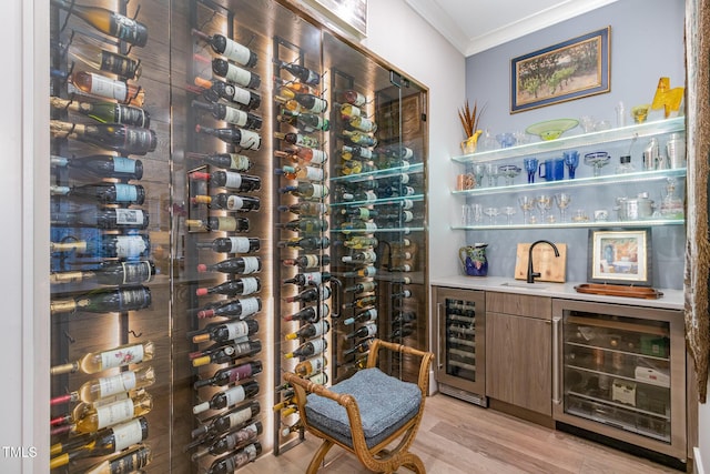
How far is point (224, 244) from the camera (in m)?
1.47
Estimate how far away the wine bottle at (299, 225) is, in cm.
183.7
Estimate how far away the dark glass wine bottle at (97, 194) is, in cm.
113.1
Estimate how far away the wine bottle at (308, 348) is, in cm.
183.0
